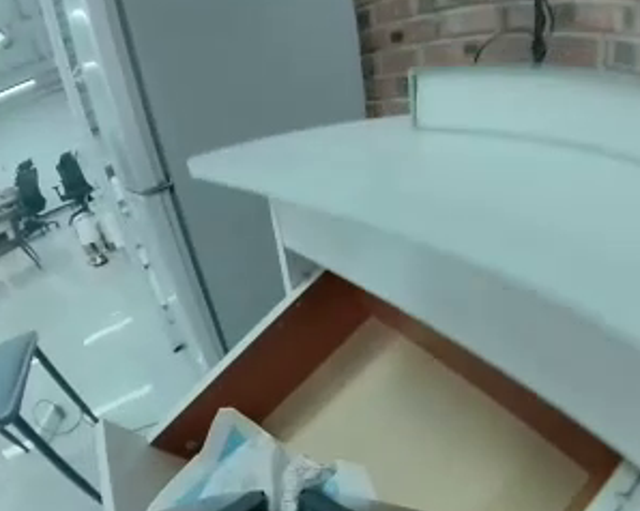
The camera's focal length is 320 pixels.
1. how far away is pixel (166, 52) from the camera in this shot
Give it in centimeters.
About 49.5 centimeters
2. How far into the scene is the open drawer seen at (458, 421), counting from the camera (centimeters)?
About 26.5 centimeters
3. how far away is pixel (351, 430) from the camera in this shot
Give it in centimeters.
About 29.3 centimeters
4. What's the z-distance of pixel (67, 368) from the camera (centimeters)?
About 127.3 centimeters
5. Is pixel (207, 112) nearer to the camera than pixel (499, 436), or the other way round?
Pixel (499, 436)
6. Pixel (185, 84) — depth (centimeters)?
About 53.0 centimeters
7. How far is the open drawer seen at (458, 421) away from pixel (166, 52) (centimeters)?
About 67.0 centimeters
